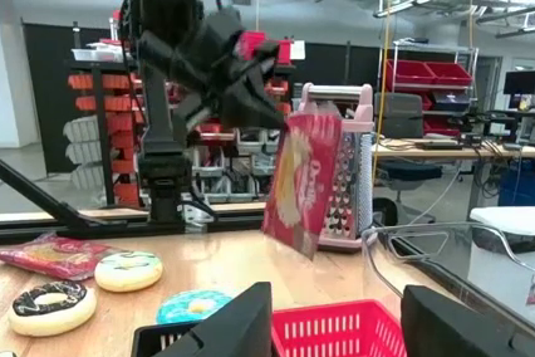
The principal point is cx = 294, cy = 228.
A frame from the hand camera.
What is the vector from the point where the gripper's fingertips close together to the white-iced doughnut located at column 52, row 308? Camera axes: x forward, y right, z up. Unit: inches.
(12.2, -10.4, -2.5)

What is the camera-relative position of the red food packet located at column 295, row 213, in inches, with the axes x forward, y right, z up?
(17.7, 0.0, 0.7)

